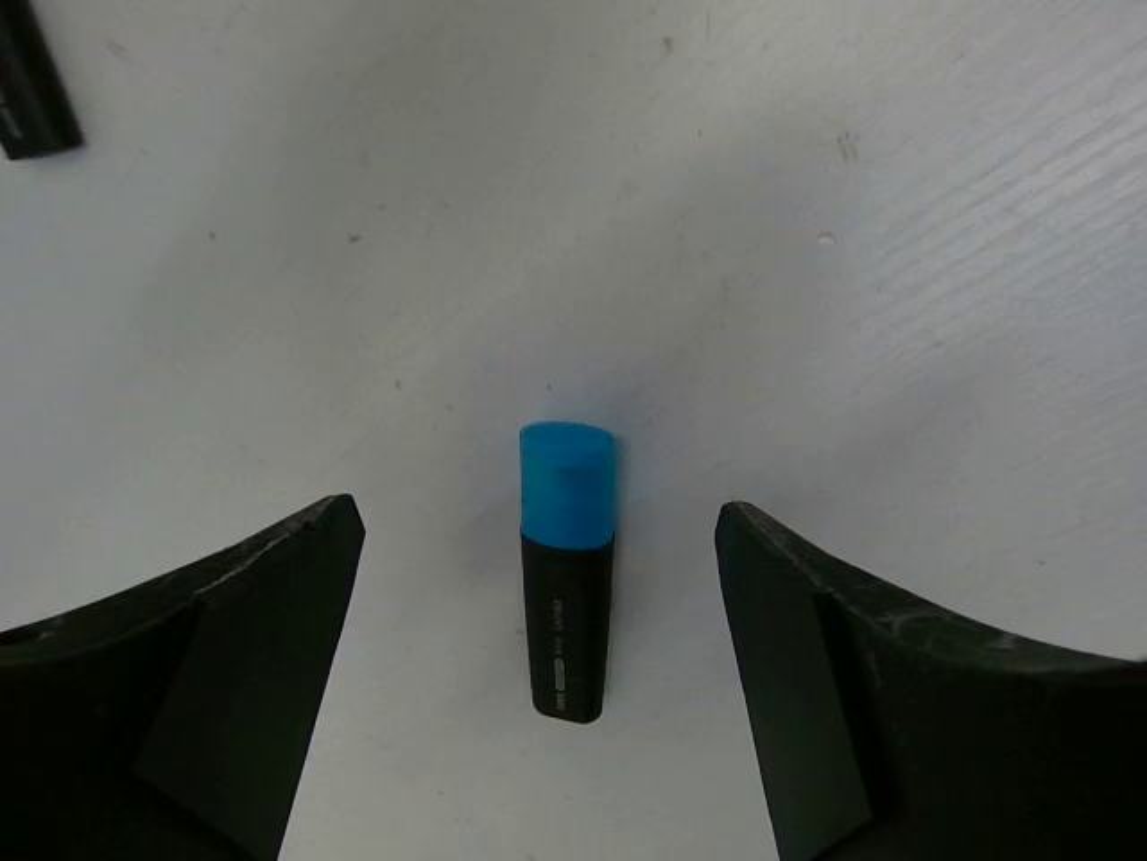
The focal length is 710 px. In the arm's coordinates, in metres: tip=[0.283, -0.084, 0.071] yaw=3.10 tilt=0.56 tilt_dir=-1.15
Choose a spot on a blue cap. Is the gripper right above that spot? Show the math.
Blue cap: pixel (569, 487)
Going straight down, the gripper lands at: (586, 440)
Error right in the picture: about -0.003 m
Error up in the picture: about -0.012 m
Picture right, in the arm's axes = (cos(yaw), sin(yaw)) = (cos(3.10), sin(3.10)) = (-0.999, 0.042)
Picture up, in the arm's axes = (-sin(yaw), cos(yaw)) = (-0.042, -0.999)
Move = error right * picture right + error up * picture up = -0.003 * (-0.999, 0.042) + (-0.012) * (-0.042, -0.999) = (0.004, 0.012) m
Target = tip + move = (0.283, -0.084) + (0.004, 0.012) = (0.287, -0.072) m
Distance to move = sqrt(0.004^2 + 0.012^2) = 0.013 m
Lined up (within 0.02 m)? 0.013 < 0.02, so yes
